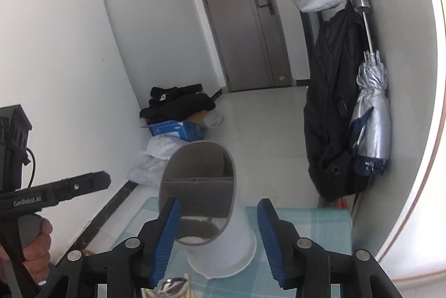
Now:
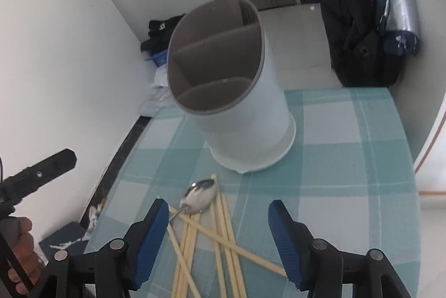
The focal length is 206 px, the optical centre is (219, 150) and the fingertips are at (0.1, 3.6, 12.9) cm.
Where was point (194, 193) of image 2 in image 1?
[169, 286]
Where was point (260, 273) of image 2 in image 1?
out of view
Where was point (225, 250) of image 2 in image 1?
out of view
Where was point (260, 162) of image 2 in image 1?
[223, 273]
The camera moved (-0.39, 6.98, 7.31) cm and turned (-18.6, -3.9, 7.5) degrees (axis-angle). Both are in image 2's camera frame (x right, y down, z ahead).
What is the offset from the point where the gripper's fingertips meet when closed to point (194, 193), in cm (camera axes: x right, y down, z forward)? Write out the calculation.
Match in image 1: (169, 286)
Lens distortion: too large to triangulate
Depth by eye ≈ 24.4 cm
Right of the camera ≈ -3.1 cm
Down from the camera ≈ 5.2 cm
From the fingertips = (right, down, depth) - fingertips = (-3.1, 5.2, 24.4) - (0.1, 3.6, 12.9) = (-3.2, 1.6, 11.5) cm
Between the fingers? no
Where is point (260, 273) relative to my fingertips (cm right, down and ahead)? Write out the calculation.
Match in image 1: out of view, so can't triangulate
Depth by eye ≈ 16.6 cm
Right of the camera ≈ 3.9 cm
Down from the camera ≈ 11.6 cm
From the fingertips = (right, down, depth) - fingertips = (3.9, 11.6, 16.6) - (0.1, 3.6, 12.9) = (3.8, 8.0, 3.7) cm
Between the fingers? no
